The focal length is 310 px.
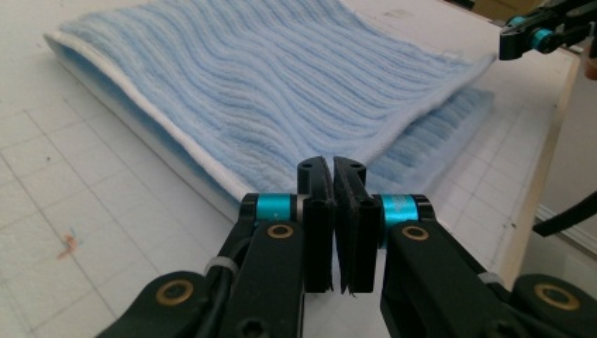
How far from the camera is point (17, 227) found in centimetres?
12.6

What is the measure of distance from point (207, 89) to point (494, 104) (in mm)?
252

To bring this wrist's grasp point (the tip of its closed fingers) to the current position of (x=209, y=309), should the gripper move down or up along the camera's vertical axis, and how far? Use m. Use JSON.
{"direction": "down", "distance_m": 0.018}

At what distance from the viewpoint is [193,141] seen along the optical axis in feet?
0.540

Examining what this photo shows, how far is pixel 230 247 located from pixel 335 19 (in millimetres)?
318

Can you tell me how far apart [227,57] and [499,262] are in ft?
0.754

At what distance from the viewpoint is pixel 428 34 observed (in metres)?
0.374

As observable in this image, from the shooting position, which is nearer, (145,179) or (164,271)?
(164,271)

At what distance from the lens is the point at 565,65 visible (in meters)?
0.386

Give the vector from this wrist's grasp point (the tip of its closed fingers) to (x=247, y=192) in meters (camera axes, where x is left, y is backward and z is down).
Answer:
(0.035, -0.037, 0.004)

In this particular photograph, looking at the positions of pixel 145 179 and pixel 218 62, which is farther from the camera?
pixel 218 62

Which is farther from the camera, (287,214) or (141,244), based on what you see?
(141,244)

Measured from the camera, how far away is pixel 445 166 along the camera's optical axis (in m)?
0.205

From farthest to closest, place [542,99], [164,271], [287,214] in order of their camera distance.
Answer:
[542,99]
[164,271]
[287,214]

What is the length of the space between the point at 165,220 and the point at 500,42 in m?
0.281

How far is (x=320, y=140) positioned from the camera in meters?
0.197

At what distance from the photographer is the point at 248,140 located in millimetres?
182

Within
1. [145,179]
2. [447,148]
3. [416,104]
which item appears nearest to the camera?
[145,179]

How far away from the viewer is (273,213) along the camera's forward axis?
82 millimetres

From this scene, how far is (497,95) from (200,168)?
0.938ft

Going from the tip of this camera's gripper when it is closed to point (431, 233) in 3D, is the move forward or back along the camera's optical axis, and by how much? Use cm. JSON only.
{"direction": "back", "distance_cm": 4.2}

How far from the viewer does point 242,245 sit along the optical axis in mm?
72

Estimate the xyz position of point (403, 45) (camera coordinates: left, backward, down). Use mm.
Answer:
(-110, -321, -130)

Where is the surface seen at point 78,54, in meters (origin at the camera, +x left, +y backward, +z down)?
(0.142, -0.196, -0.074)

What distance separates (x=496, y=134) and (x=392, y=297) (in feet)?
0.740

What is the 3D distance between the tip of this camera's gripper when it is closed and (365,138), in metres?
0.103

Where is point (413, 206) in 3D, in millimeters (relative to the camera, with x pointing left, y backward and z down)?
(-30, -81, 10)
